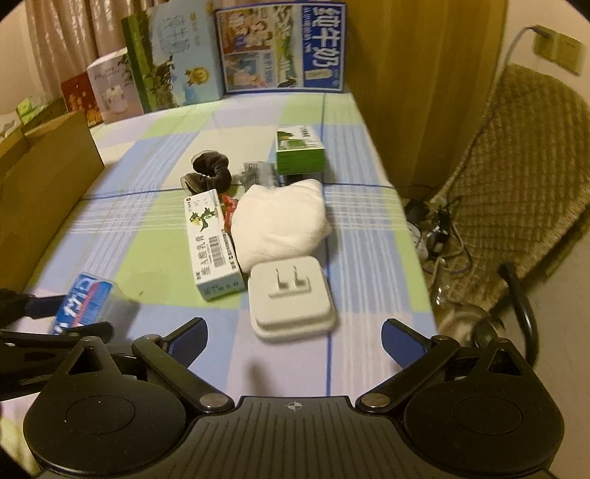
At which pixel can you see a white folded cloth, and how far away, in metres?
(282, 222), 0.236 metres

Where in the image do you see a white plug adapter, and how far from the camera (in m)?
(291, 300), 0.202 m

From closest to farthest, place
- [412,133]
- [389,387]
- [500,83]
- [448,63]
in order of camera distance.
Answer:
1. [389,387]
2. [500,83]
3. [448,63]
4. [412,133]

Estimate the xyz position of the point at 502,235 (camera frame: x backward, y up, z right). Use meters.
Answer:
(-0.542, 0.046, 0.513)

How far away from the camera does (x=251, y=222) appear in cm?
24.2

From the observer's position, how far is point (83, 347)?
0.066 metres

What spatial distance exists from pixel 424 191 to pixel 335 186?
0.721 meters

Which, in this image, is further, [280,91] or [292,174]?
[280,91]

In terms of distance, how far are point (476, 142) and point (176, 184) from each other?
29.97 inches

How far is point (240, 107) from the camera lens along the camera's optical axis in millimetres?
511

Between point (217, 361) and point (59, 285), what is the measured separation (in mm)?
238

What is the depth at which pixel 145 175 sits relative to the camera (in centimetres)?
37.2

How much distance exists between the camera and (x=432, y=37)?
1.581 feet

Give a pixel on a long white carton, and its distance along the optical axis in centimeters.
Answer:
[214, 245], 24.5 centimeters

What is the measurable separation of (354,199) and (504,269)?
8.44 inches

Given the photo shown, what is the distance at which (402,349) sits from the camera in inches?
4.20

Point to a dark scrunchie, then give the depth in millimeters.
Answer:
(210, 173), 321 millimeters

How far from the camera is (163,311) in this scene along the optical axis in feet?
0.754

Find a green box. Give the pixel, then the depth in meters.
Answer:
(299,154), 0.300 meters

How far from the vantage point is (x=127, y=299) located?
0.779 ft

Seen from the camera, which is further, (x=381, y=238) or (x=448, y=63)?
(x=448, y=63)

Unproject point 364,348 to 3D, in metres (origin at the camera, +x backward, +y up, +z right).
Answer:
(-0.205, -0.075, 0.055)
